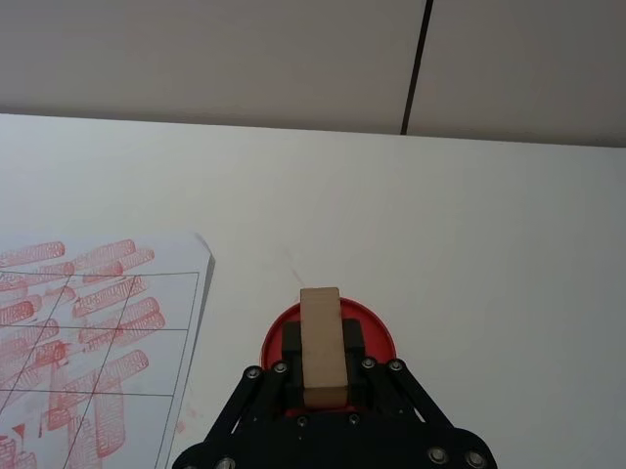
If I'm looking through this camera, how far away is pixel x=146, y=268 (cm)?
Around 22.6 cm.
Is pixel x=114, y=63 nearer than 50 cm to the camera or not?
yes
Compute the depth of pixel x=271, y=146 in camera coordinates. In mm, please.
It's roughly 283 mm from the lens.
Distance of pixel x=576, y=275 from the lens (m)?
It's 0.223 m away.
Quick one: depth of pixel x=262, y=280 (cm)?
That's 22.3 cm.
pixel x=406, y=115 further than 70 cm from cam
no
